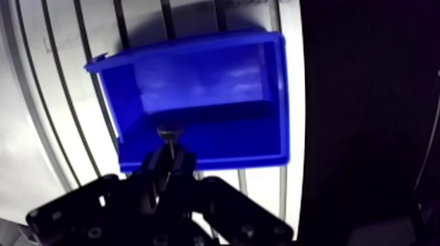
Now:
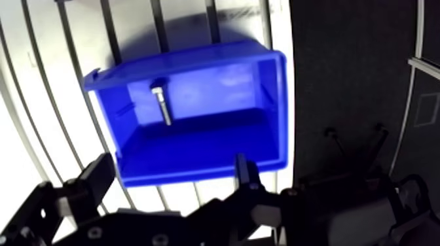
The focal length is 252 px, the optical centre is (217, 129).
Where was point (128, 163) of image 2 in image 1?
[127, 149]
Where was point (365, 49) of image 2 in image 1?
[394, 59]
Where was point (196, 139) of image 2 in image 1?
[198, 128]
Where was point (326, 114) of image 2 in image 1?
[352, 125]
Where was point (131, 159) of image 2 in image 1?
[131, 144]
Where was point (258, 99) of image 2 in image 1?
[266, 91]
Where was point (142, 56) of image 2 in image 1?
[149, 43]
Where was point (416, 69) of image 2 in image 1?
out of view
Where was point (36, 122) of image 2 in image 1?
[48, 105]
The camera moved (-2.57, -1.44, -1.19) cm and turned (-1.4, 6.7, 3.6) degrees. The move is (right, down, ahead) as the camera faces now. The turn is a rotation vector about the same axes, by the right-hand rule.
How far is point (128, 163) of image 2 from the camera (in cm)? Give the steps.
Same point in image 1: (127, 149)
Lens distortion: too large to triangulate
Estimated depth ≈ 23.7 cm
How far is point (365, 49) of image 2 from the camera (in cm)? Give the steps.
Same point in image 1: (394, 59)
Lens distortion: too large to triangulate
Estimated depth ≈ 108.1 cm
